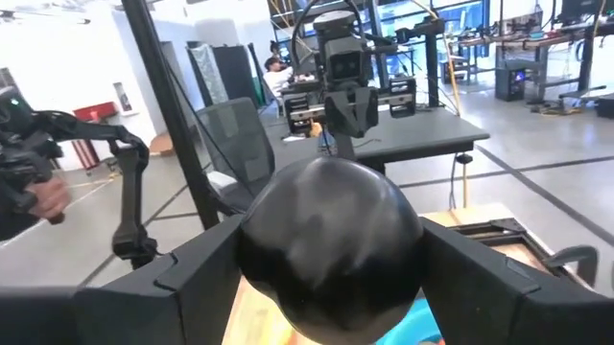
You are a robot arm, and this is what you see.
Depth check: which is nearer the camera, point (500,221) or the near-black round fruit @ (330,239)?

the near-black round fruit @ (330,239)

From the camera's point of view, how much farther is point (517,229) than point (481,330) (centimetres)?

66.3 centimeters

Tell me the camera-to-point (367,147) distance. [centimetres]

110.3 centimeters

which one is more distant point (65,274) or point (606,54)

point (606,54)

